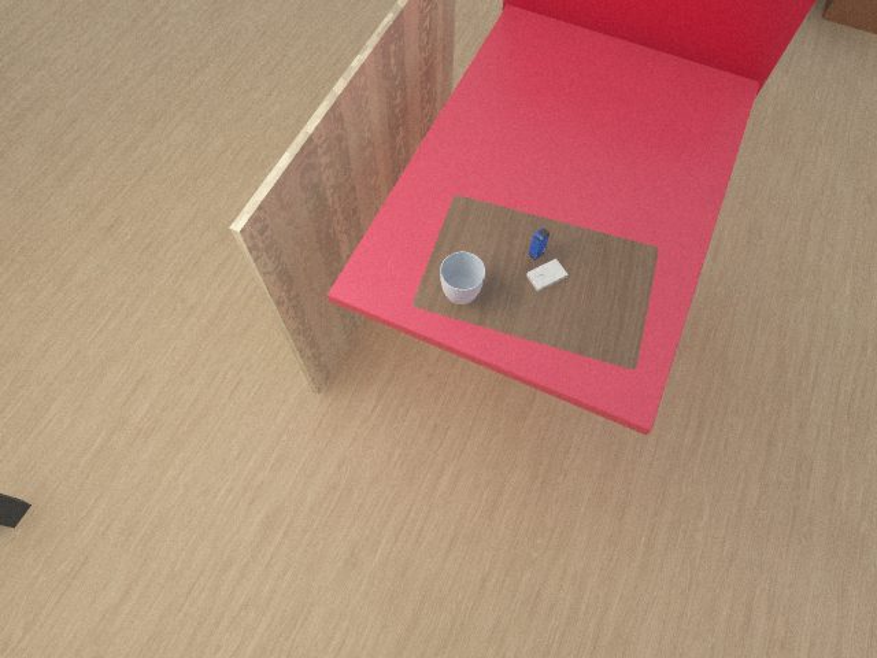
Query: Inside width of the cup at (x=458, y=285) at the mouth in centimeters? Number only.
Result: 7.8
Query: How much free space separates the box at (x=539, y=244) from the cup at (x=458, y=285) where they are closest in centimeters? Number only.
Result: 11.6
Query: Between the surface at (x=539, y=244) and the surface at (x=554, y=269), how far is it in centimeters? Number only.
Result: 6.3
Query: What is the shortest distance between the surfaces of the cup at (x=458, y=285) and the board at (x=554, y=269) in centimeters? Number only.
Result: 9.5
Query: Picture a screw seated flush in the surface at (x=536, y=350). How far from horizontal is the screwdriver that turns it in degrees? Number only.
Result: 90
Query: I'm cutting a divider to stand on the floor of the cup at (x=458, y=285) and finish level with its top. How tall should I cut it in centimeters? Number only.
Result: 6.9
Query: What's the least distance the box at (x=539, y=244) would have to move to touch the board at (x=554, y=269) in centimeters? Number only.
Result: 1.9
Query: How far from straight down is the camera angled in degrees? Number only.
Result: 26
